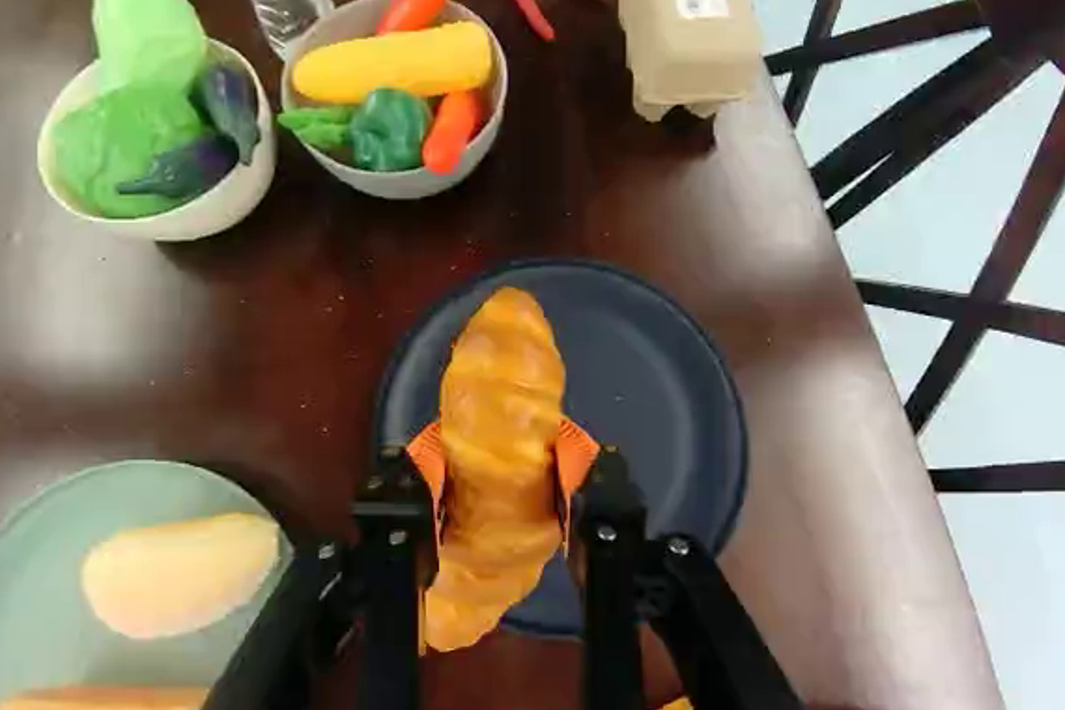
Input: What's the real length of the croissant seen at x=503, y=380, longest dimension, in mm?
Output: Around 134 mm.
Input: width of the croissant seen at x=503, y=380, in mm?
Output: Around 38 mm.
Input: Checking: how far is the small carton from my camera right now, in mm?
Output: Around 328 mm.
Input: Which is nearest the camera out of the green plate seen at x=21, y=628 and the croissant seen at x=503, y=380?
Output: The croissant.
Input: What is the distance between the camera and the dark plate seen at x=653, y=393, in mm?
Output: Around 323 mm.
